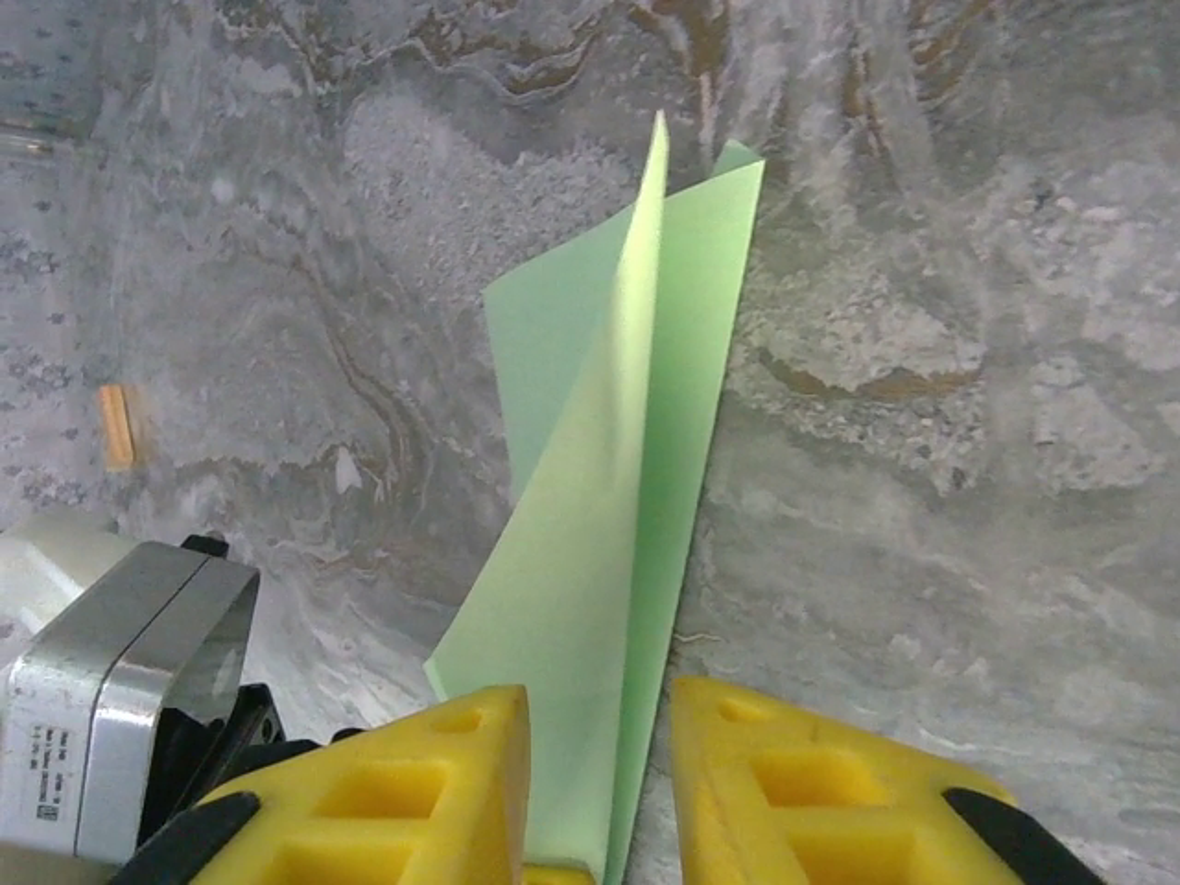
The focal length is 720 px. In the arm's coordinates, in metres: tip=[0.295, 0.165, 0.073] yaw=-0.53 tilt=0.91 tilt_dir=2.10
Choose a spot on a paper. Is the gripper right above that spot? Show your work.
Paper: at (566, 330)
Spot straight below the gripper: (834, 622)
Offset right in the picture ≈ -0.069 m
Offset up in the picture ≈ 0.059 m
Picture right, in the arm's axes = (cos(yaw), sin(yaw)) = (cos(-0.53), sin(-0.53)) = (0.863, -0.506)
Picture up, in the arm's axes = (-sin(yaw), cos(yaw)) = (0.506, 0.863)
Move = offset right × picture right + offset up × picture up = -0.069 × (0.863, -0.506) + 0.059 × (0.506, 0.863) = (-0.030, 0.086) m
Goal = tip + move = (0.295, 0.165) + (-0.030, 0.086) = (0.265, 0.251) m
Length of the move = √((-0.030)² + 0.086²) = 0.091 m
Lined up (within 0.02 m)? 0.091 ≥ 0.02, so no
